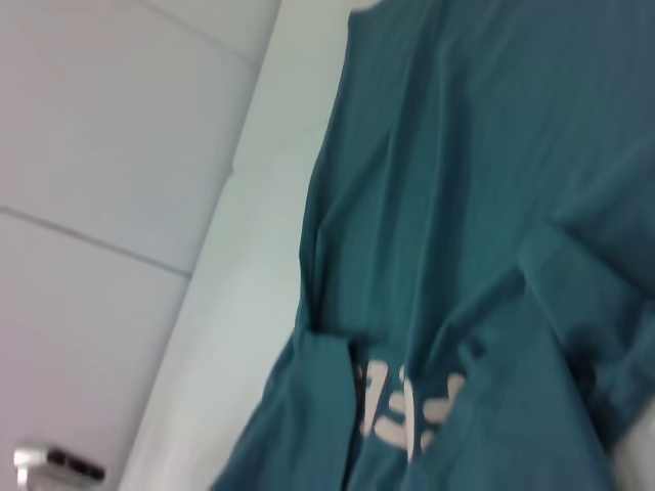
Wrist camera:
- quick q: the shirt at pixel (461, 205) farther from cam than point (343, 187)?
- No.
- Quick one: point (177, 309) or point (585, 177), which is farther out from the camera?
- Point (177, 309).
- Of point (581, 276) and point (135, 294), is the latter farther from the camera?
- Yes.
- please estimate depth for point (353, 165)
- About 24.8 inches.
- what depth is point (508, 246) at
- About 15.8 inches.
